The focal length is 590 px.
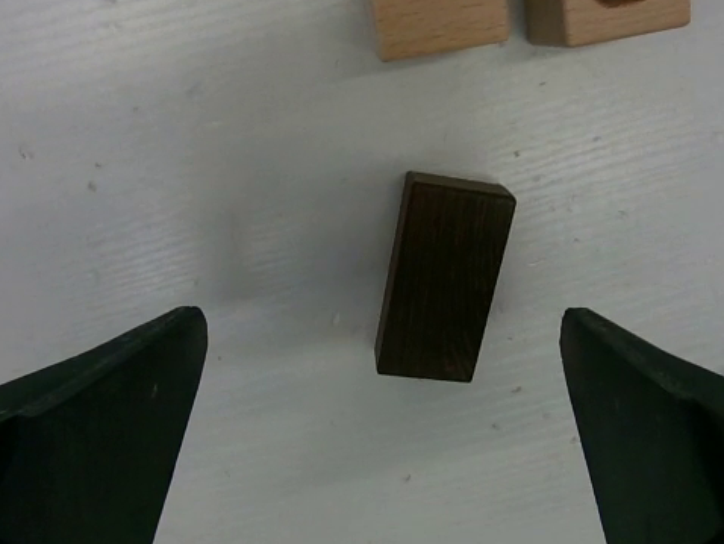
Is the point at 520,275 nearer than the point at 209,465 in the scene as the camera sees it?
Yes

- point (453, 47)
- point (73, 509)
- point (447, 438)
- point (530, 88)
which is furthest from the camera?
point (447, 438)

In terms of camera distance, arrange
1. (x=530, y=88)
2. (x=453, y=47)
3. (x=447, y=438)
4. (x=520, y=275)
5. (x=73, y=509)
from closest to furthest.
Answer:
(x=73, y=509), (x=453, y=47), (x=530, y=88), (x=520, y=275), (x=447, y=438)

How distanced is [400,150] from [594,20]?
0.062m

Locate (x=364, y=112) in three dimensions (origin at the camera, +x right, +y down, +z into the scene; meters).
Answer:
(0.001, -0.044, 0.163)

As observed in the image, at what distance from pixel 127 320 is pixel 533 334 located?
128 mm

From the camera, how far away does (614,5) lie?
0.417ft

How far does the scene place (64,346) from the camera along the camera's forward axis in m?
0.188

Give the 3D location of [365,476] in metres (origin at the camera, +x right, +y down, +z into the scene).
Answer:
(0.002, 0.072, 0.211)

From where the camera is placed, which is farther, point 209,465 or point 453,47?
point 209,465

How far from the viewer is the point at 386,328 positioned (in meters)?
0.173

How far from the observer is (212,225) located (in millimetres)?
174

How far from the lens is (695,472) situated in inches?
3.09

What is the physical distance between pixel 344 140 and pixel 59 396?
0.328 feet

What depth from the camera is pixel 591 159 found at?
0.170 metres

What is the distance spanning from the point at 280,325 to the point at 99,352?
0.075 meters

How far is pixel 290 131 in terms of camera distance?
165mm

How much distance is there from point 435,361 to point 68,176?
116 millimetres

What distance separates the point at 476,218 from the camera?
162 millimetres

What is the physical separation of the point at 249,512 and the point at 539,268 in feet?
0.436

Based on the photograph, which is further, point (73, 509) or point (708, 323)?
point (708, 323)

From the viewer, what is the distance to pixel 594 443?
12.2 centimetres

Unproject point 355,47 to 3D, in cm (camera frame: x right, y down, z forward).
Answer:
(-0.2, -6.0, 15.7)
